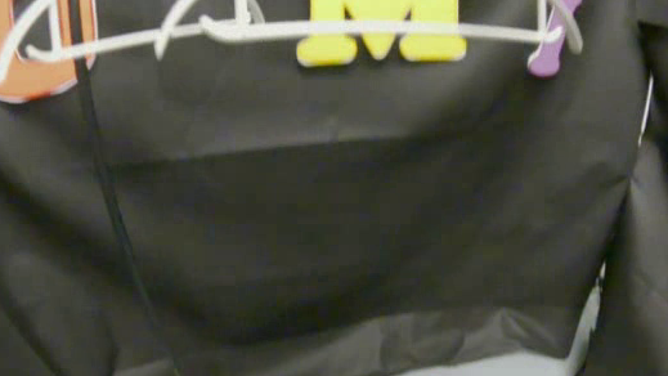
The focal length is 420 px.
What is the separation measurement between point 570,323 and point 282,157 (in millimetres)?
1063

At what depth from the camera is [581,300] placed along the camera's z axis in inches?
40.39

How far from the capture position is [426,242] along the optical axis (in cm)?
92.7

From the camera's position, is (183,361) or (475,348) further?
(475,348)

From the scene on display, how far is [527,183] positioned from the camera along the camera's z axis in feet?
2.79

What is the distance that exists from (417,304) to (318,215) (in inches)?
17.18

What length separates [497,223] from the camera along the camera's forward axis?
35.83 inches

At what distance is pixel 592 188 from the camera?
83.5 centimetres

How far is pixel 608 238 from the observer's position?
0.88 m

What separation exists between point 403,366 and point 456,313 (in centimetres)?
23.8

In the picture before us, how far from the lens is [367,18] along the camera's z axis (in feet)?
2.15

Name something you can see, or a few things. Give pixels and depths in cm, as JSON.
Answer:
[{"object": "black cloth wall", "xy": [331, 201], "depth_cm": 82.4}]

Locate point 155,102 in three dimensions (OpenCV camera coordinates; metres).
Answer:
(-0.295, -0.167, 0.627)

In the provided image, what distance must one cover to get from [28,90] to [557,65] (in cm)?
101.0

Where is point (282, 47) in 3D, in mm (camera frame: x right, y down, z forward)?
(-83, -268, 646)

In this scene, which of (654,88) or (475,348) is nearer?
(654,88)

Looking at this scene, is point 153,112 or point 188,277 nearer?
point 153,112

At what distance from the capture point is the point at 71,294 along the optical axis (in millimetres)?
774
